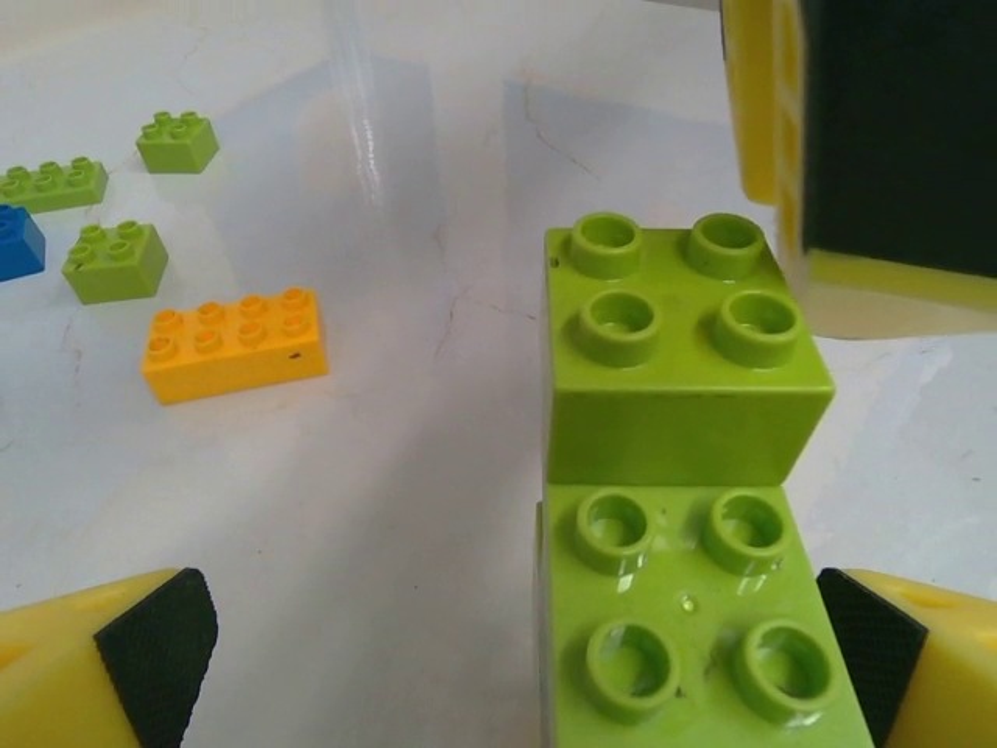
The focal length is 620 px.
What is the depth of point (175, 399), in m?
0.230
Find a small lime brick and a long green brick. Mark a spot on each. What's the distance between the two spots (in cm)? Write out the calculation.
Small lime brick: at (175, 144), depth ≈ 34.1 cm
Long green brick: at (690, 374), depth ≈ 7.0 cm
Offset in the image plane ≈ 24.1 cm
Depth offset = 34.1 - 7.0 = 27.1 cm
Total distance = √(offset in the image plane² + depth offset²) = √(24.1² + 27.1²) = 36.3 cm
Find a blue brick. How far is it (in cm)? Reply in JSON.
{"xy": [22, 242], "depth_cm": 28.1}
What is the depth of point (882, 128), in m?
0.062
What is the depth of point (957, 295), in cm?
7.3
